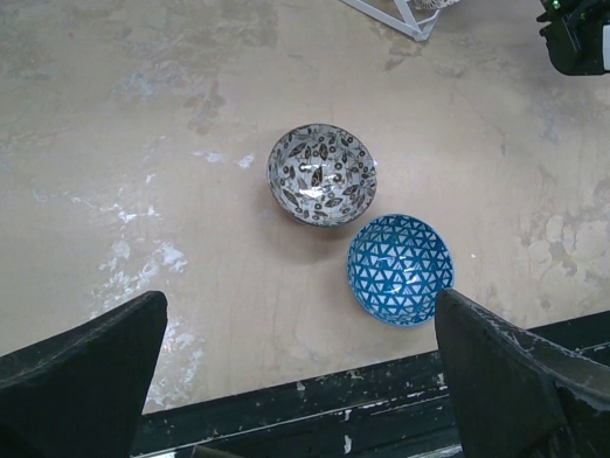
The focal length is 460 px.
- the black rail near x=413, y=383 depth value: 49 centimeters
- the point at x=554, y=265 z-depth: 56 centimeters
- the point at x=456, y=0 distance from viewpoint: 56 centimeters
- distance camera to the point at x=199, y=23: 57 centimeters
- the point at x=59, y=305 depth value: 45 centimeters
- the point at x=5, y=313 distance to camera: 44 centimeters
